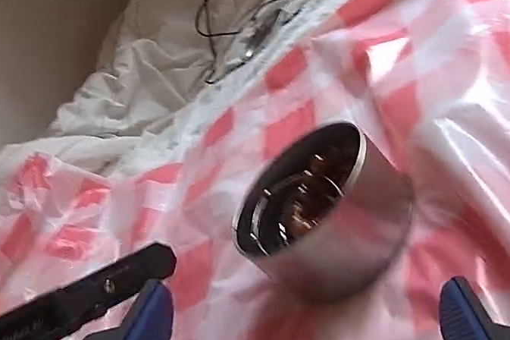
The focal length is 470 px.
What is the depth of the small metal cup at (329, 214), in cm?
24.9
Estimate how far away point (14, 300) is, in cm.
43.2
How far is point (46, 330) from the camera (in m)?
0.152
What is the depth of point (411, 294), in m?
0.206
